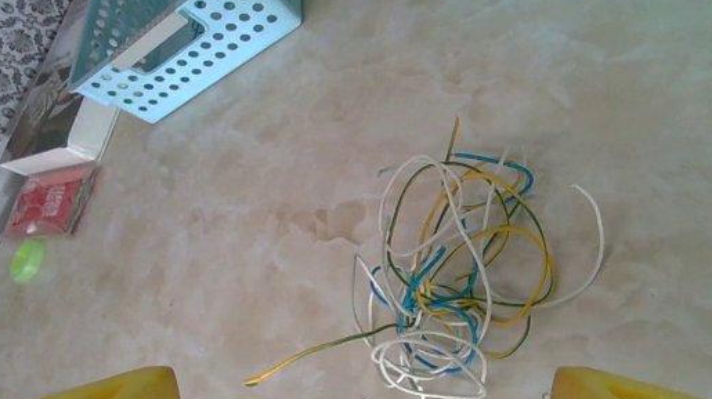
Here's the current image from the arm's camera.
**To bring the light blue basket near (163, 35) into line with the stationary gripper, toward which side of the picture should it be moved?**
right

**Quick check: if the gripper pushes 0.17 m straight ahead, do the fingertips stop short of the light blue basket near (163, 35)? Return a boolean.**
True

